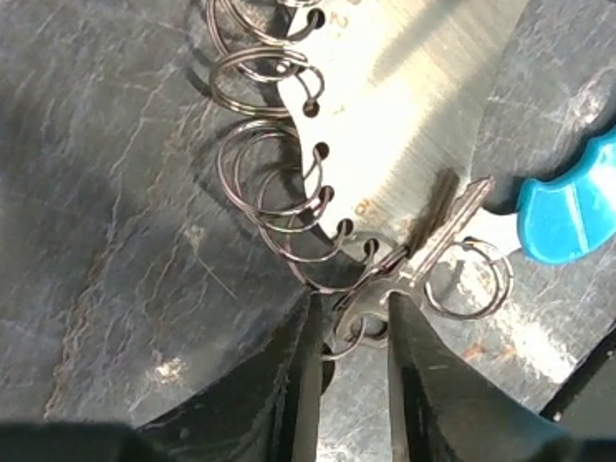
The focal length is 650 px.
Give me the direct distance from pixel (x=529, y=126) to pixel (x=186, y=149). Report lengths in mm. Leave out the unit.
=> 89
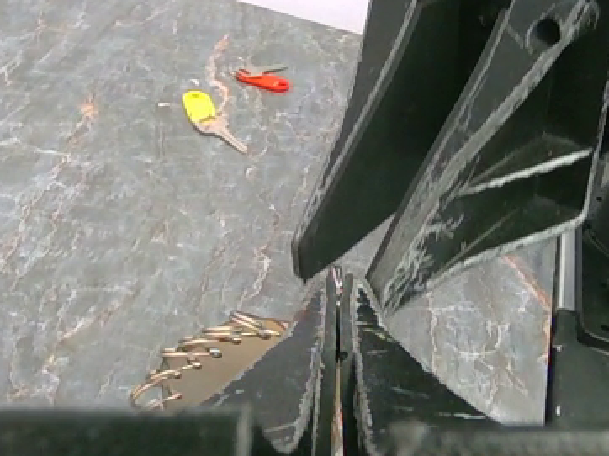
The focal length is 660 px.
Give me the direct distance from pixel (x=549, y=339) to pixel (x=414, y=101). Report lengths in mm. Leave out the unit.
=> 254
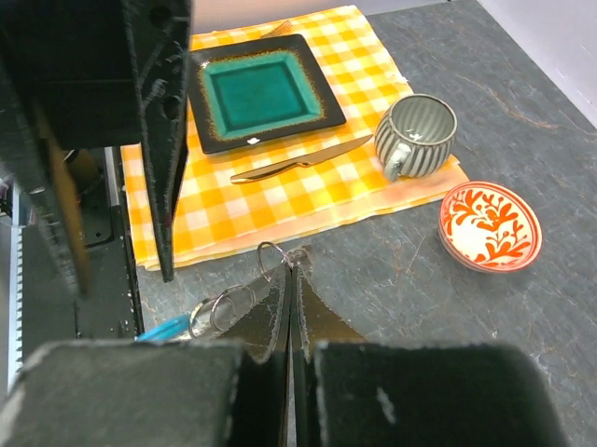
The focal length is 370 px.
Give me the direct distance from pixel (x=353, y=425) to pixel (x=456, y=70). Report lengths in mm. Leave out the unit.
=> 699
